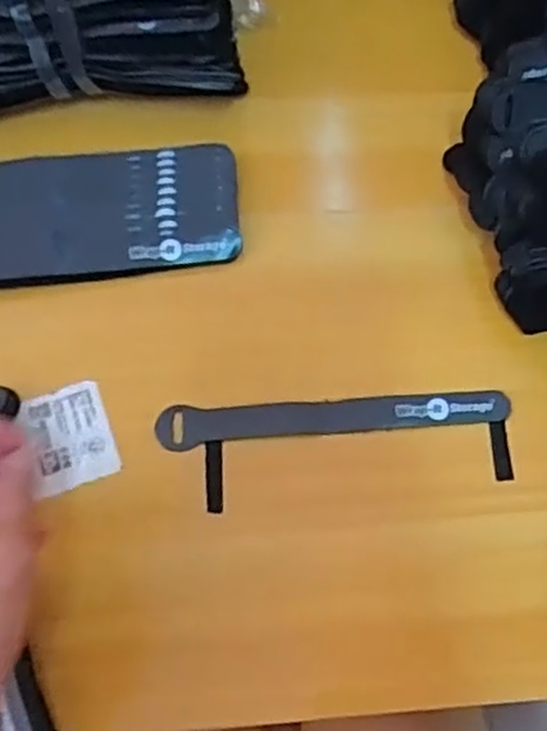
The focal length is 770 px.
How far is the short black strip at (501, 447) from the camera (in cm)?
43.8
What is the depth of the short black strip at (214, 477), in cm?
42.4
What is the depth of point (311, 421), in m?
0.441
